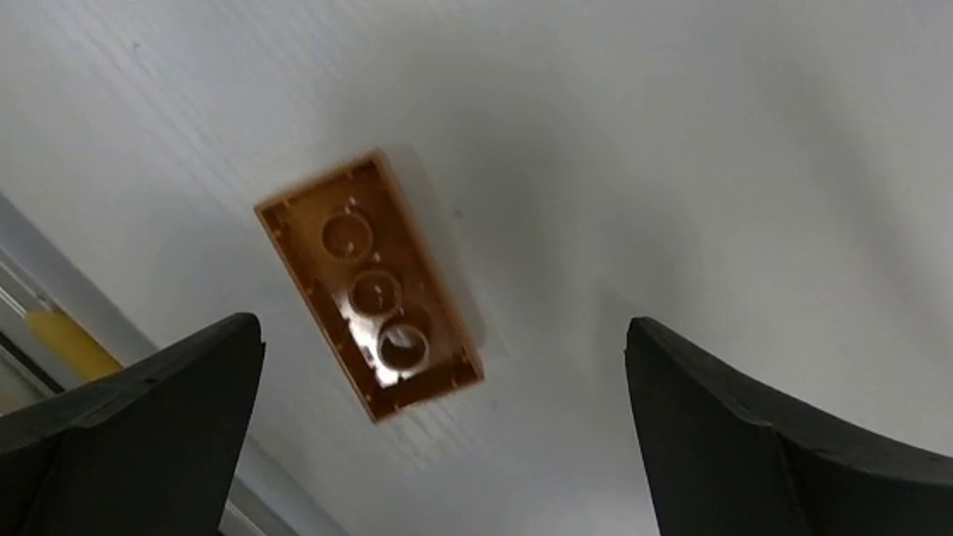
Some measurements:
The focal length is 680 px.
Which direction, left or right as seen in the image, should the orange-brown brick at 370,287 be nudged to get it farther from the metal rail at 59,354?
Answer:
Right.
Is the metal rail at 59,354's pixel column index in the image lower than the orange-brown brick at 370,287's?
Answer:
Yes.
